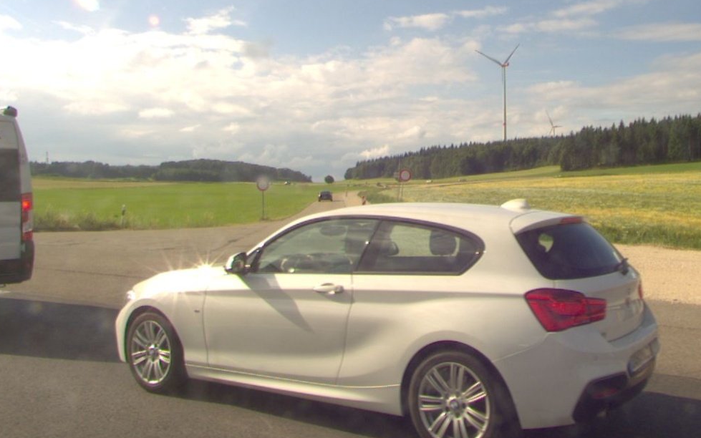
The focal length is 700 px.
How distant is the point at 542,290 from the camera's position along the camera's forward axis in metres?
3.82

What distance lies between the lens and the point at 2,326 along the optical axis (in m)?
8.62

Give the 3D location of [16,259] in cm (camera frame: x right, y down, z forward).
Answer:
(-425, 49, 963)

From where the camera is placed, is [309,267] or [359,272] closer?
[359,272]

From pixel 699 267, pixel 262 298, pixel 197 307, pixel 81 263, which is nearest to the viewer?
pixel 262 298

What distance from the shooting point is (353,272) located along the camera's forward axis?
4.67 m

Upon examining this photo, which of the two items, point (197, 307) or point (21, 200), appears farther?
point (21, 200)

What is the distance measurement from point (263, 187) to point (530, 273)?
40.5 m

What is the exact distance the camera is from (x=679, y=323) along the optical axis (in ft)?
26.3

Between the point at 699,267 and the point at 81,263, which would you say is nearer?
the point at 699,267

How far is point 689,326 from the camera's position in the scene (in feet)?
25.6

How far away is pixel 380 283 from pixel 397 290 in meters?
0.14

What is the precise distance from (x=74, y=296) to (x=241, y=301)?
6.96 meters

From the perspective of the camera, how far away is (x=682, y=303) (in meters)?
9.76

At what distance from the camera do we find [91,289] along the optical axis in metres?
12.0

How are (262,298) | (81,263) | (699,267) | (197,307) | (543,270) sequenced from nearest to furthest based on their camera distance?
(543,270), (262,298), (197,307), (699,267), (81,263)

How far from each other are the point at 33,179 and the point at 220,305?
18.5ft

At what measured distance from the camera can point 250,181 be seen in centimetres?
4387

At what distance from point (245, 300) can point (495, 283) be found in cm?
186

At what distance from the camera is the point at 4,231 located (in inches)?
376

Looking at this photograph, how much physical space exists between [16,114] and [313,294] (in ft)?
22.3

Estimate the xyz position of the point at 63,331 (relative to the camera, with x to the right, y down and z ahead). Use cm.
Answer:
(-320, 121, 841)

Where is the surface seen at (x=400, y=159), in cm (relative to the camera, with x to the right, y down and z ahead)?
(318, -357, 4330)
